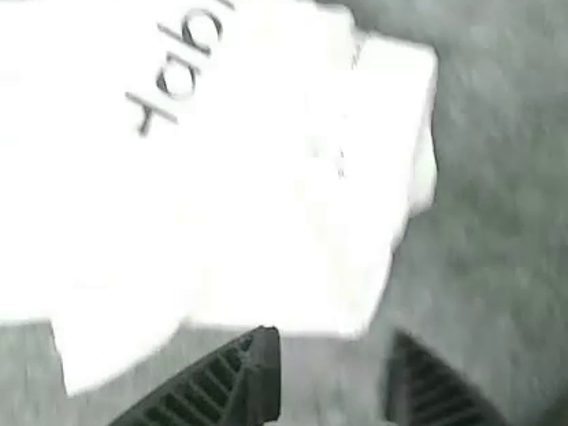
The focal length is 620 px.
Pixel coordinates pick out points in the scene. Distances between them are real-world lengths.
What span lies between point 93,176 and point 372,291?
102mm

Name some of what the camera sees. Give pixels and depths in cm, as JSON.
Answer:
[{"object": "white shirt", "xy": [143, 149], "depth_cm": 21.0}]

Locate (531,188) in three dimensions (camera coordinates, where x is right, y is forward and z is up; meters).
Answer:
(0.092, 0.225, 0.009)

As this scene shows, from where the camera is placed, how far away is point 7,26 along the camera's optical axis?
208mm

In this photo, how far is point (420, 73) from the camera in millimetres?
209

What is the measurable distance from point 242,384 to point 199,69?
4.91 inches

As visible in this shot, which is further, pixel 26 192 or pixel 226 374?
pixel 26 192

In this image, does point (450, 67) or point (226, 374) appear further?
point (450, 67)

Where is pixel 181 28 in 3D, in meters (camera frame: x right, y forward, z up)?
(-0.033, 0.209, 0.060)

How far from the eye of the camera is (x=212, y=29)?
8.23 inches

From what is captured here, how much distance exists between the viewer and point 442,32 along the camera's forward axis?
0.223 m

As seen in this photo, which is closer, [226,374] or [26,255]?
[226,374]

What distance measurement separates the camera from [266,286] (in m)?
0.210

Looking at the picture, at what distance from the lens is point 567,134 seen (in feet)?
0.740

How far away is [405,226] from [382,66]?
0.057 m

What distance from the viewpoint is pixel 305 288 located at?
21.0 centimetres

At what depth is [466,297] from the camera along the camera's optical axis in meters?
0.225
